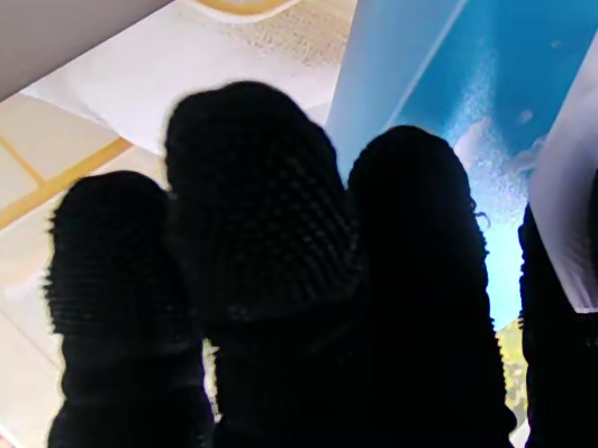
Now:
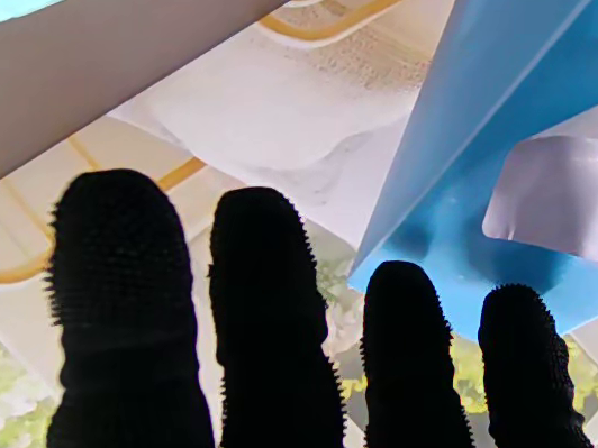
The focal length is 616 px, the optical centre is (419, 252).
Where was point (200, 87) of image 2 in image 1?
[126, 62]
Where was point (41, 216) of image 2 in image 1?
out of view
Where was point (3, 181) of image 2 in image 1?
out of view
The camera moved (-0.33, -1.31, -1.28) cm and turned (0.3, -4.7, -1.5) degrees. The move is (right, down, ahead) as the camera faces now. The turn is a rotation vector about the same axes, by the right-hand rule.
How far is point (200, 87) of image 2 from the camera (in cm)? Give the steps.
Same point in image 1: (126, 62)
Lens distortion: small
With the camera's turn undone = (126, 62) rotated by (-0.3, 4.7, 1.5) degrees = (191, 65)
Parallax in y = 65 - 87 = -22 px
Pixels from centre = 65 - 252 = -187 px
Depth = (focal length * move down - pixels from centre * move ahead) / parallax = (616 * (-1.31) - (-187) * (-1.28)) / (-22) = (-806.96 - 239.36) / (-22) = -1046.32 / (-22) = 47.6 cm
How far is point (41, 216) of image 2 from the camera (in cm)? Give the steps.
Same point in image 1: out of view, so can't triangulate
Estimated depth ≈ 42.8 cm
